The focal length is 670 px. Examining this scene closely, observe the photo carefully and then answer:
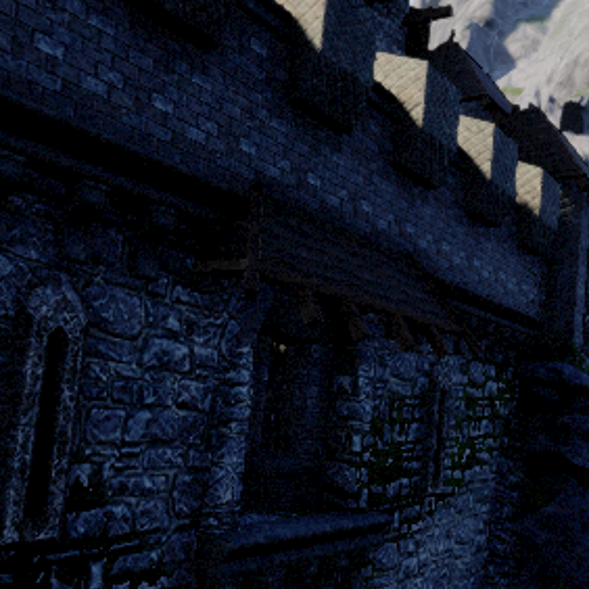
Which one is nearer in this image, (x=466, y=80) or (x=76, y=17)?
(x=76, y=17)

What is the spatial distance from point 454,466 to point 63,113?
11.6 m

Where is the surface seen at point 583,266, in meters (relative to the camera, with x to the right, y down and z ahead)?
(8.65, -0.82, 21.41)

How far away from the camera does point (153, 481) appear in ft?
26.1

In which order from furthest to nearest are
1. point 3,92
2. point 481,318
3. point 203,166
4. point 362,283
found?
point 481,318 > point 362,283 > point 203,166 > point 3,92

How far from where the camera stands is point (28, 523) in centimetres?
643

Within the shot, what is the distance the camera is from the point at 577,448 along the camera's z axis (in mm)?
18131

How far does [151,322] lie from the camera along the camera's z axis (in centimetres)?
793

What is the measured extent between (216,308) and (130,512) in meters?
2.81

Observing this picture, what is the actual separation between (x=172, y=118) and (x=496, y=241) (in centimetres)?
987

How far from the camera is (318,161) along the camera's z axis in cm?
1003

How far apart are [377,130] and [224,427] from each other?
5.62m

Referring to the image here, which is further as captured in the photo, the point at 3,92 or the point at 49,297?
the point at 49,297

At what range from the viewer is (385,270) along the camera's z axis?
10.9m

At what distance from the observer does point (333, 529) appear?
999cm

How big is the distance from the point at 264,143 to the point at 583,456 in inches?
534

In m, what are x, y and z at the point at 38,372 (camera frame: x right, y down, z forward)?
(-2.62, 0.80, 6.53)

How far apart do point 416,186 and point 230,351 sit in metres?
5.35

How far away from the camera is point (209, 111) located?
817cm

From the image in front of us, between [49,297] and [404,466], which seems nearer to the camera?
[49,297]

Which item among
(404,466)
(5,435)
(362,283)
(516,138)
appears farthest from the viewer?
(516,138)

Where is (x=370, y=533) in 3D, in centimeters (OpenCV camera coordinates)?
(122, 400, 1122)

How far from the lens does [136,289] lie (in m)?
7.75
